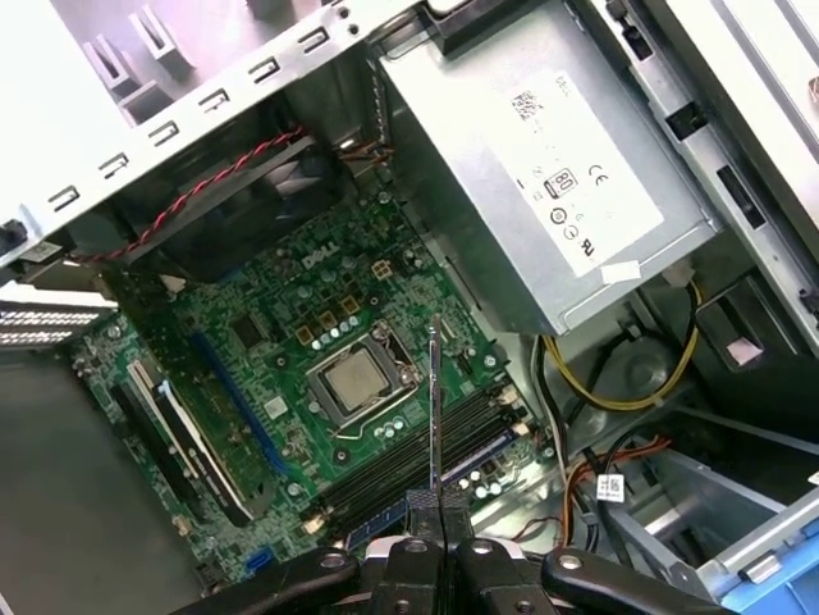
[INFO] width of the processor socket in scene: 7 cm
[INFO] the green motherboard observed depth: 34 cm
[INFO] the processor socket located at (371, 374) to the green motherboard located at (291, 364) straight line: 6 cm
